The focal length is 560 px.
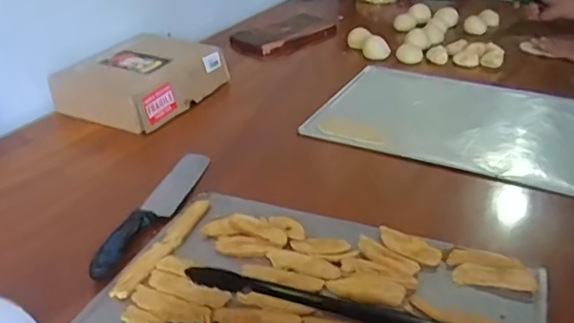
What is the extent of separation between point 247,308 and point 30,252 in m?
0.476

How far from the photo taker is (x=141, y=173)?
95.3 centimetres

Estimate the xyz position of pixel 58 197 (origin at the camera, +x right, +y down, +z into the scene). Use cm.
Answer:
(-37.5, 5.8, 92.3)

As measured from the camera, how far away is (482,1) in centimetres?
160.7

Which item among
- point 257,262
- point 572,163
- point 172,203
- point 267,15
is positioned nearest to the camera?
point 257,262

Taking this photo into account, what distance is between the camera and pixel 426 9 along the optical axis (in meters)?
1.449

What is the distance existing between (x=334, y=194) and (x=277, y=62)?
50.9 centimetres

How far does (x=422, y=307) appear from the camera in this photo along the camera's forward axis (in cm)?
59.8

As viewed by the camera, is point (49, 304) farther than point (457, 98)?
No

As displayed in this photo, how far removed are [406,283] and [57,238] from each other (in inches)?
23.05

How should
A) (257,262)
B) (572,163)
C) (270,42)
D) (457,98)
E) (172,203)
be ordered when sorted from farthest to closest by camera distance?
(270,42) > (457,98) > (572,163) > (172,203) > (257,262)

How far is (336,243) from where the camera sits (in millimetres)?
681

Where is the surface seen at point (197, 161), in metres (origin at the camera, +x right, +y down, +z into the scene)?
(-0.139, -0.001, 0.872)

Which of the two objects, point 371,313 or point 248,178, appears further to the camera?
point 248,178

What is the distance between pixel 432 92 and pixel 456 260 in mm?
474

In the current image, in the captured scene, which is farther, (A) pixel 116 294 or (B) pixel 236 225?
(B) pixel 236 225

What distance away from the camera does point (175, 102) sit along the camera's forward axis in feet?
3.297

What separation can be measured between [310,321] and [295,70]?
2.450ft

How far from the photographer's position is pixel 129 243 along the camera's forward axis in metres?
0.700

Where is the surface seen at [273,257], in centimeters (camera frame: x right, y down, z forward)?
(-1.7, 11.2, 66.6)

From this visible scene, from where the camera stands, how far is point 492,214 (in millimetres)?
732

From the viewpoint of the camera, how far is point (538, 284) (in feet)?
2.030

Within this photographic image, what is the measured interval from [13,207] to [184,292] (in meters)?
0.430
